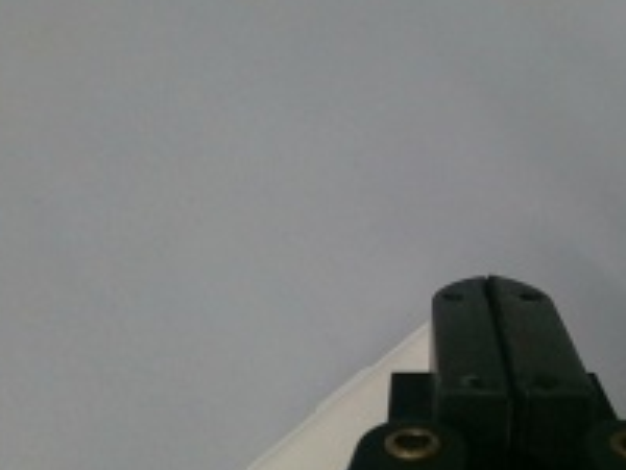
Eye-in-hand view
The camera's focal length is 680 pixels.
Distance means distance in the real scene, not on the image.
Query: What's the straight distance from the spot at pixel (95,130) over to the spot at pixel (98,271)?
Result: 5.3 centimeters
Query: What is the depth value of the spot at pixel (95,130)?
Result: 24.2 centimeters
Query: Of the spot at pixel (98,271) and the spot at pixel (527,405), is the latter farther from the camera? Return a boolean.
Result: false
Query: Tell me how far it is between the spot at pixel (527,405) and the spot at pixel (302,459).
Result: 8.8 centimeters
Query: Along the viewing direction, how far away is the spot at pixel (461,126)?
Result: 19.9 centimeters
